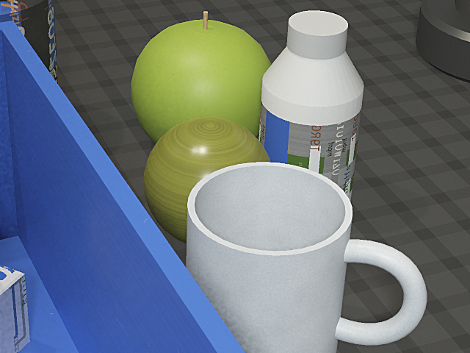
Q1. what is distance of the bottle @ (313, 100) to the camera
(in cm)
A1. 55.6 cm

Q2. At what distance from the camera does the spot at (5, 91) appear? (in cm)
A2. 53.1 cm

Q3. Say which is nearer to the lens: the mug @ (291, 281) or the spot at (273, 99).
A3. the mug @ (291, 281)

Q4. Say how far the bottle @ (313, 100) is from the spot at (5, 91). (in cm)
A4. 15.1 cm

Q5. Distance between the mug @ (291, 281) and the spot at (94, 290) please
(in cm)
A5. 8.1 cm

